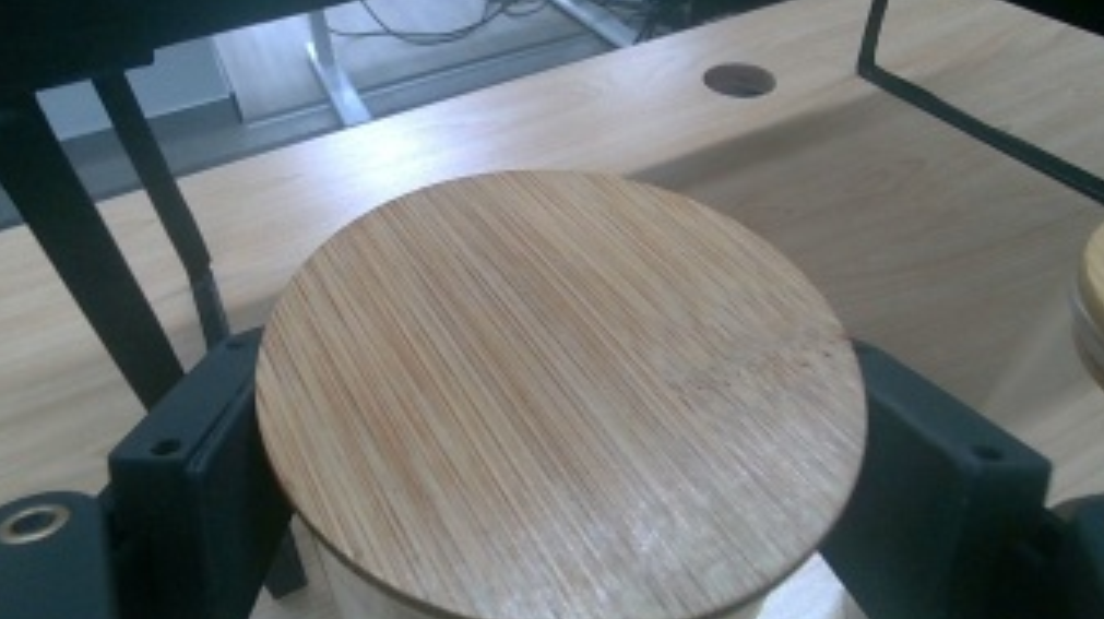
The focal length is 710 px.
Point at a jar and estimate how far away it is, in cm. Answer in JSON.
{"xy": [555, 424], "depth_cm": 6.3}
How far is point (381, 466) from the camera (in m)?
0.061
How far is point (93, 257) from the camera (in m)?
0.141
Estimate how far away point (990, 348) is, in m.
0.319
